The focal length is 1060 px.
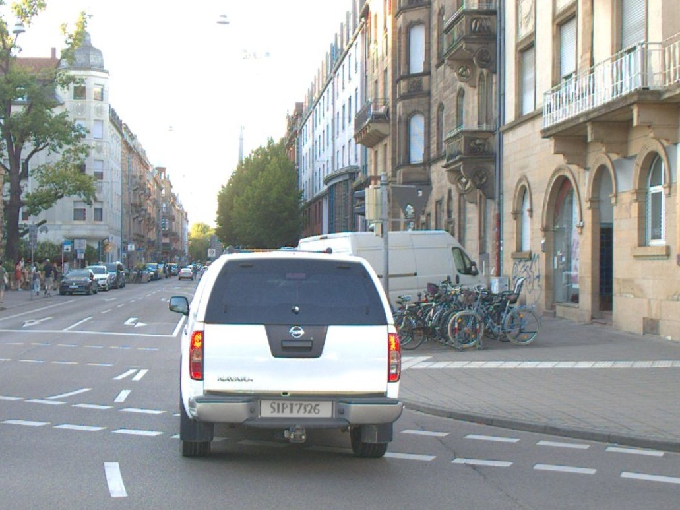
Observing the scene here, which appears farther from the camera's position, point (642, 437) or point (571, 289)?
point (571, 289)

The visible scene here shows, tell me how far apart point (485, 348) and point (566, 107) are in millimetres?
8723

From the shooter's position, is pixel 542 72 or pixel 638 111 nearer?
pixel 638 111

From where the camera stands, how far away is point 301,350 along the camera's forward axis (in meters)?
8.31

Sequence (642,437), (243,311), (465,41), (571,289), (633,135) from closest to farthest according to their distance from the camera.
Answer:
(243,311) < (642,437) < (633,135) < (571,289) < (465,41)

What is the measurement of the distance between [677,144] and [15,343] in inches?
565

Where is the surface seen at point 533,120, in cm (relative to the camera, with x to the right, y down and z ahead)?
(538, -358, 3050)

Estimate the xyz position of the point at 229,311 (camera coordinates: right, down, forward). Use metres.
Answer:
(-0.87, 0.42, 8.26)

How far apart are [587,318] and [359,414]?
1843 centimetres

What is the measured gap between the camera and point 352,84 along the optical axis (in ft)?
231

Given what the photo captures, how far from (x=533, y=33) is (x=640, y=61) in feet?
34.2

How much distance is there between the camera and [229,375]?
820 centimetres

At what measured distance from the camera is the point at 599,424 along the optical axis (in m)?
11.3

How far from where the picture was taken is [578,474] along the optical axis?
8.77 m

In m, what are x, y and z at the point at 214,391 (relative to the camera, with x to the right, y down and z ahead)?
(-0.99, 1.02, 8.27)

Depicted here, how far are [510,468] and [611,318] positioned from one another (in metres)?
16.1

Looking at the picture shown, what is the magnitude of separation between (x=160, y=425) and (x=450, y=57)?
27.8 metres

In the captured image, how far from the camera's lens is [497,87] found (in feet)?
111

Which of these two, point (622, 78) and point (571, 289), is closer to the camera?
point (622, 78)

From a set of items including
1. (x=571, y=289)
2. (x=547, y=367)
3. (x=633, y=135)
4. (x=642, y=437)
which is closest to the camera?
(x=642, y=437)

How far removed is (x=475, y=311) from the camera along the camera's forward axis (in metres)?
21.4

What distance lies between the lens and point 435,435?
1074 cm

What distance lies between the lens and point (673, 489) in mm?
8263
